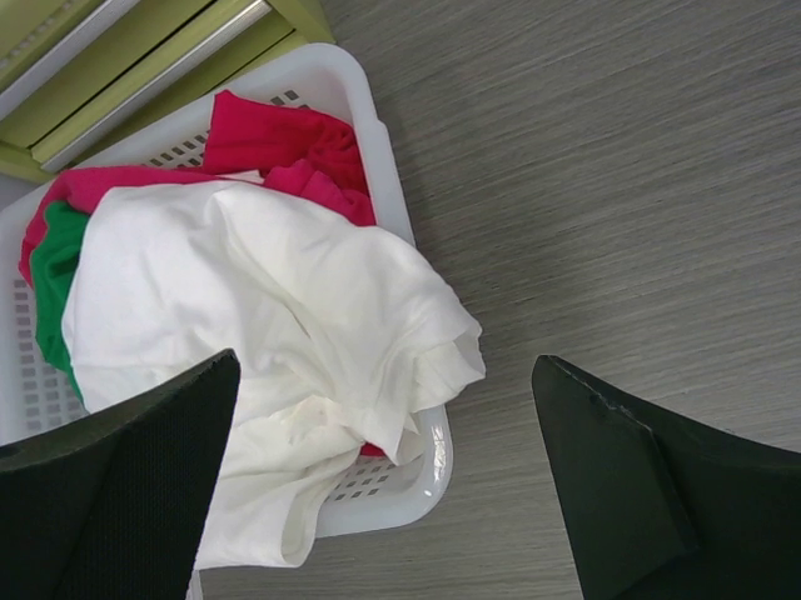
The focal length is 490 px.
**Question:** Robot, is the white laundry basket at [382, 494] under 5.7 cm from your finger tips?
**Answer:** No.

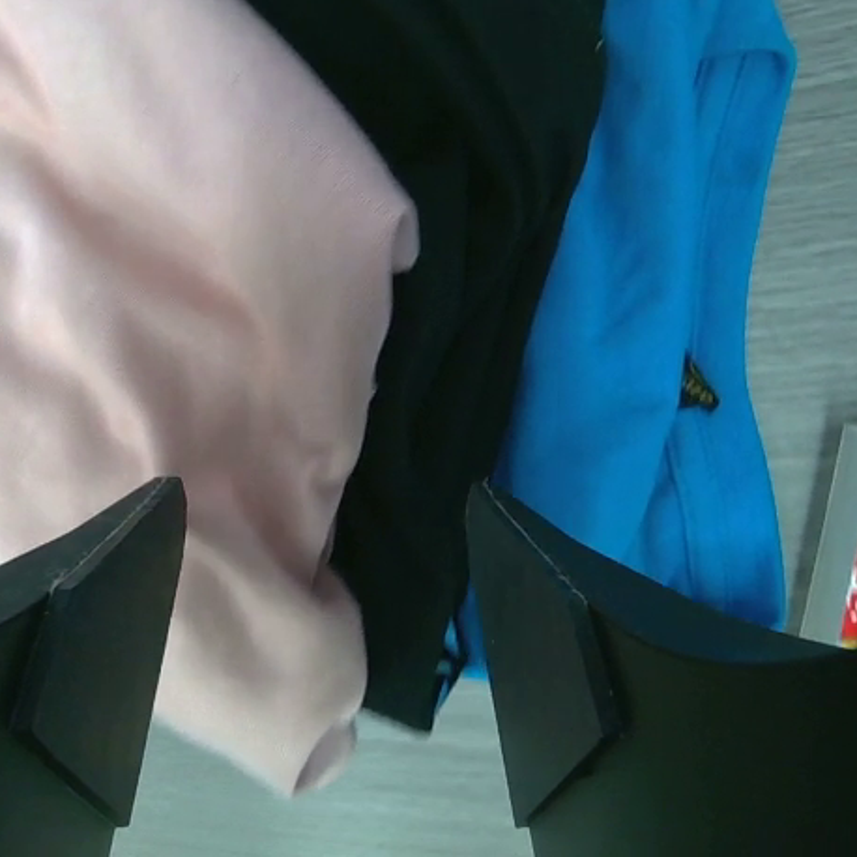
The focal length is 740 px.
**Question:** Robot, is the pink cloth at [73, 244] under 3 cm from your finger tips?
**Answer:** No.

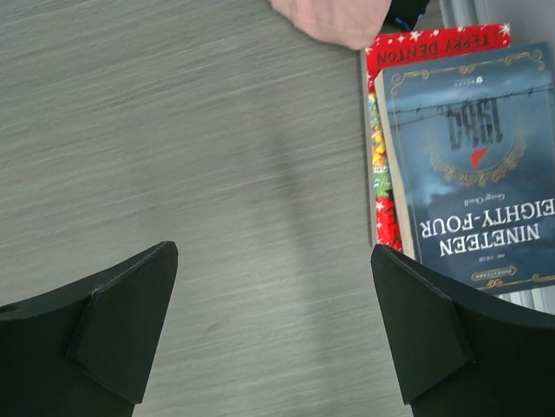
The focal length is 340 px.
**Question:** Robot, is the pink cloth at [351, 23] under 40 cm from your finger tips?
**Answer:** Yes.

